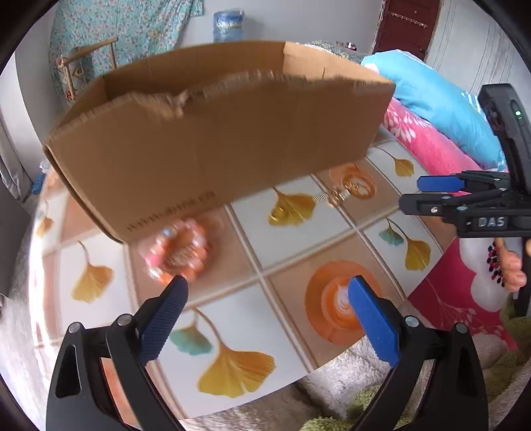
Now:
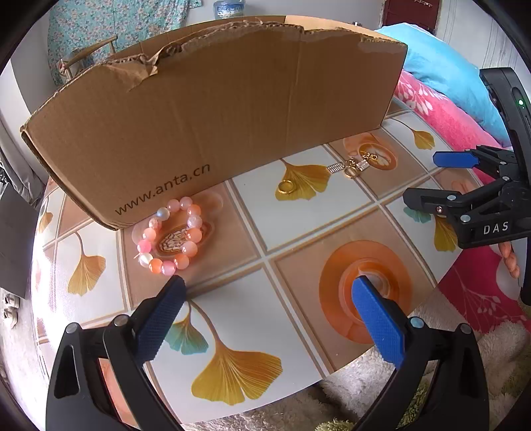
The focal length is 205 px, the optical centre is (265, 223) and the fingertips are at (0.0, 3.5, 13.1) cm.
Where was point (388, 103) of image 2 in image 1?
[374, 135]
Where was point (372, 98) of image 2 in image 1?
[359, 134]
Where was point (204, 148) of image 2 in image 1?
[211, 178]
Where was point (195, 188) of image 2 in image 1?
[199, 210]
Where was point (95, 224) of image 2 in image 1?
[102, 236]
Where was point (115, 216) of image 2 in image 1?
[126, 233]
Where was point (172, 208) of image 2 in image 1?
[178, 227]
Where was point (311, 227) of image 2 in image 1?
[299, 248]
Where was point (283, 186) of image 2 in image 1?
[275, 213]
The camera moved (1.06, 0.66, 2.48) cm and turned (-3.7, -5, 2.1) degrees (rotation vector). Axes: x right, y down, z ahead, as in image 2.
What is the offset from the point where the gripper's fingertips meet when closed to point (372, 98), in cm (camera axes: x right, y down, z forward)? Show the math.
In image 1: (359, 134)
Lens distortion: too large to triangulate
Estimated depth: about 15.1 cm
Right of the camera: about 10.4 cm
Down from the camera: about -12.1 cm
From the fingertips = (right, down, depth) - fingertips = (10.4, -12.1, 15.1) - (0.0, 3.5, 13.1) = (10.4, -15.6, 2.0) cm
Would closing now pinch that exact spot? no
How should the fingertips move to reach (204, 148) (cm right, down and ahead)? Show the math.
In image 1: (211, 178)
Lens distortion: too large to triangulate
Estimated depth: about 12.0 cm
Right of the camera: about -3.9 cm
Down from the camera: about -4.8 cm
From the fingertips = (right, down, depth) - fingertips = (-3.9, -4.8, 12.0) - (0.0, 3.5, 13.1) = (-3.9, -8.3, -1.1) cm
Would closing now pinch that exact spot? no
